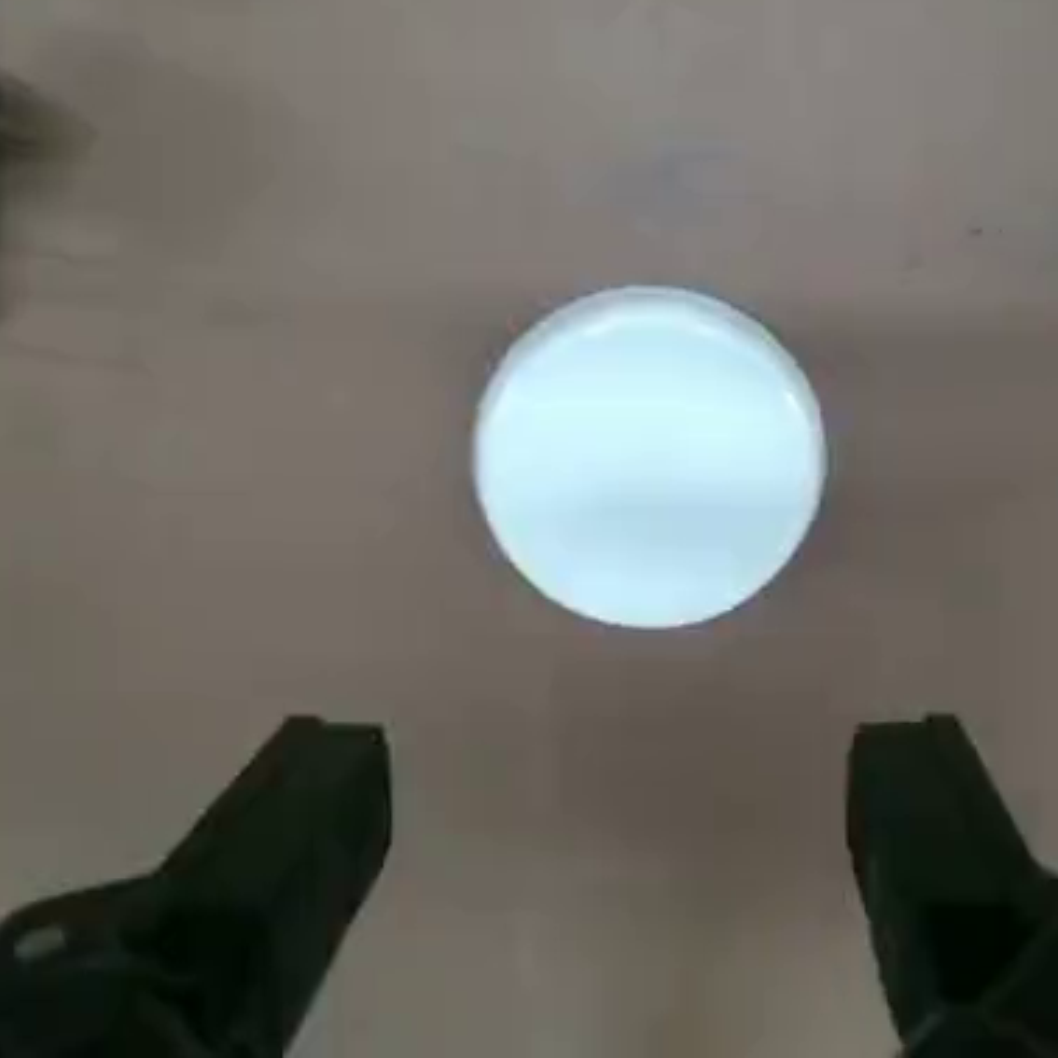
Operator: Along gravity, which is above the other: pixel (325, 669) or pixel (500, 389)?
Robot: It's pixel (500, 389).
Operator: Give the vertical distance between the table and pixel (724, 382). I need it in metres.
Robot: It's 0.030 m up.
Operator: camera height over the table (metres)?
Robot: It's 0.551 m up.
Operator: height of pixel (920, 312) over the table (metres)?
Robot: Its height is 0.000 m.
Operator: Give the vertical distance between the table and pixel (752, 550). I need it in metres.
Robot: It's 0.029 m up.
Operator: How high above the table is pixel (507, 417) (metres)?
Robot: Its height is 0.029 m.
